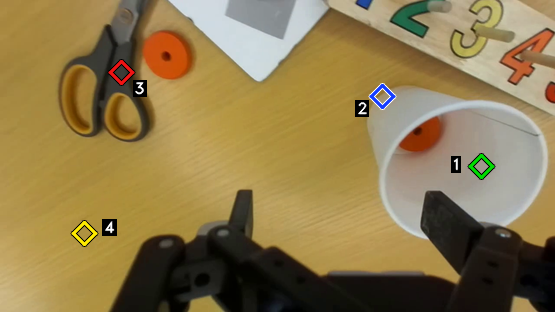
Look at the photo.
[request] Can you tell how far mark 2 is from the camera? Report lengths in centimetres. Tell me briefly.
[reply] Approximately 25.5 cm.
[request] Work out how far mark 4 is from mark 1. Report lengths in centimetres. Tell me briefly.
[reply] Approximately 37.7 cm.
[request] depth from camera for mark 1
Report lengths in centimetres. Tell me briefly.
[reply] Depth: 20.7 cm.
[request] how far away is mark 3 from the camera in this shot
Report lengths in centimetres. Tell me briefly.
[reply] It's 25.5 cm away.
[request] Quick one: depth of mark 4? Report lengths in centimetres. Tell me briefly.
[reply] About 34.5 cm from the camera.
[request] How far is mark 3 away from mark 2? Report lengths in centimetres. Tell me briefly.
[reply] About 21.0 cm apart.
